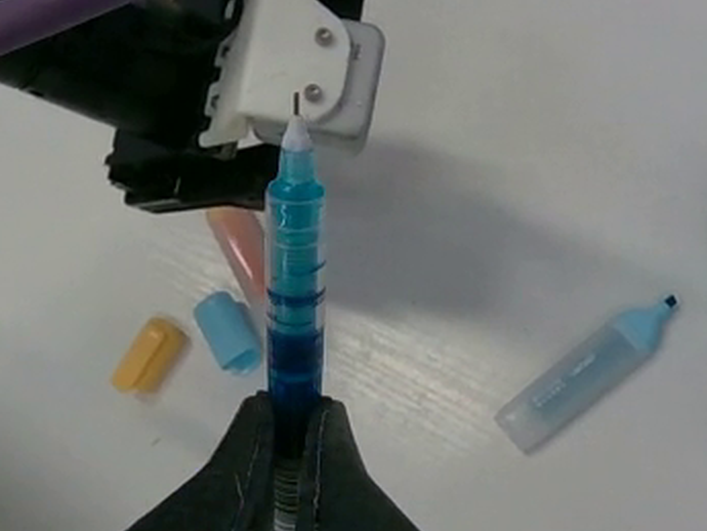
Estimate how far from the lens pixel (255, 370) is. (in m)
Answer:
~0.436m
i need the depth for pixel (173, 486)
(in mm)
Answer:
~428mm
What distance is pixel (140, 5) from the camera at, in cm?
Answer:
~30.4cm
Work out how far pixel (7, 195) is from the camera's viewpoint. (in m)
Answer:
~0.515m
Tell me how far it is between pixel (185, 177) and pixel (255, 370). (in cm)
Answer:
~13.4cm
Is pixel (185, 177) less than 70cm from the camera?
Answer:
Yes
